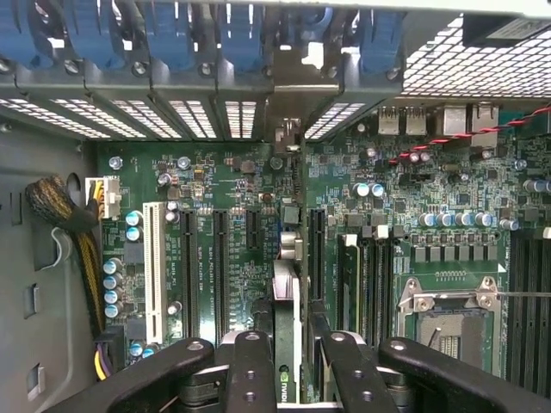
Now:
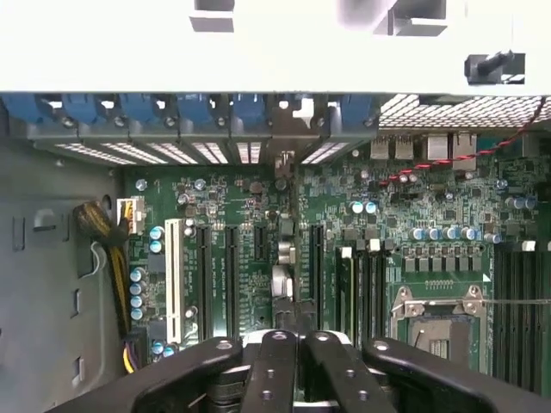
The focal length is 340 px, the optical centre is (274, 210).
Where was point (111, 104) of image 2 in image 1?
[61, 43]
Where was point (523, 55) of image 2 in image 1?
out of view
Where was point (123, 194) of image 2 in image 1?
[95, 174]
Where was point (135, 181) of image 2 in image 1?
[109, 159]
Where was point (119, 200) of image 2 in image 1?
[88, 180]
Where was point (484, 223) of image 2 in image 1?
[500, 208]
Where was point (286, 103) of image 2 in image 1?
[288, 47]
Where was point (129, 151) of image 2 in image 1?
[93, 114]
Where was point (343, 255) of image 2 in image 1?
[348, 244]
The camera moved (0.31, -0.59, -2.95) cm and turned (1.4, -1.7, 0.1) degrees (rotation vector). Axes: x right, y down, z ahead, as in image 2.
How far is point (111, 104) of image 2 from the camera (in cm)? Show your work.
In image 1: (61, 43)
Lens distortion: small
Corrected for the turn = (61, 43) rotated by (-1.4, 1.7, -0.1) degrees = (77, 56)
Shift in y = 56 - 104 = -48 px
Pixels from centre = 56 - 210 = -154 px
Depth = (focal length × move down - pixels from centre × move ahead) / shift = (340 × (-0.59) - (-154) × (-2.95)) / (-48) = (-200.6 - 454.3) / (-48) = -654.9 / (-48) = 13.6 cm
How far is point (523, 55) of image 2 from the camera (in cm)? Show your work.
In image 1: out of view, so can't triangulate
Estimated depth ≈ 10.4 cm
